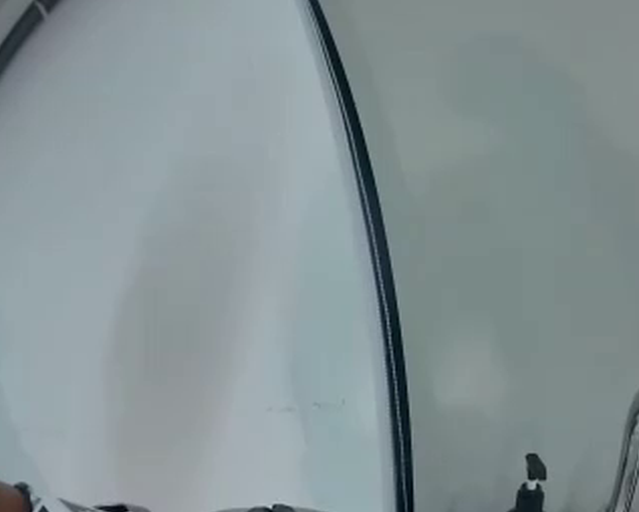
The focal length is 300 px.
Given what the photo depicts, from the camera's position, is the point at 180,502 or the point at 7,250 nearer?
the point at 180,502

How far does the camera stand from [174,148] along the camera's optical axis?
52.3cm

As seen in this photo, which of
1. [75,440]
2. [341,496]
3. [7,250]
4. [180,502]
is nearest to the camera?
[341,496]

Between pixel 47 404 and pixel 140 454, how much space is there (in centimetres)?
38.2

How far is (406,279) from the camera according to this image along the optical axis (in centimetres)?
54.3

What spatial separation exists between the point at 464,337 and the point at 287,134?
427 millimetres

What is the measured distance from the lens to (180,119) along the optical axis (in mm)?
533

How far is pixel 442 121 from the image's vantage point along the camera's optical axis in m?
0.590

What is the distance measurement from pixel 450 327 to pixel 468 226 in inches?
6.98

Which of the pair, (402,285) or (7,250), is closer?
(402,285)

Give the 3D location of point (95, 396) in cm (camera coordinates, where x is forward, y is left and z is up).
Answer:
(48.3, 47.0, -27.0)

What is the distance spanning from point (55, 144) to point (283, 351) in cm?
88.5

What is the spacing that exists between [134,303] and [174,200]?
0.653 feet

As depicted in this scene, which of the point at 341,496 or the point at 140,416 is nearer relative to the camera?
the point at 341,496

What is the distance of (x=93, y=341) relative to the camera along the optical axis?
508 mm

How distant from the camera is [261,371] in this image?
39.3cm

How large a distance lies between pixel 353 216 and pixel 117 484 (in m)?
0.699

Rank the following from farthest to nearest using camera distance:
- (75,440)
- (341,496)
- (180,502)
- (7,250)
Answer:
(7,250)
(75,440)
(180,502)
(341,496)

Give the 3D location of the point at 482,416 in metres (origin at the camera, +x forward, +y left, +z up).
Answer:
(0.457, -0.294, -0.255)

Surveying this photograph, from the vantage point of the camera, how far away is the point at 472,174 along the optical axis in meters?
0.555

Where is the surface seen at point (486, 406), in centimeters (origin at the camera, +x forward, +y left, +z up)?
(45.9, -29.9, -23.7)

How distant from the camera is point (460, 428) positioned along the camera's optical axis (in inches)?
18.09

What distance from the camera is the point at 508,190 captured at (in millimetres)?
534
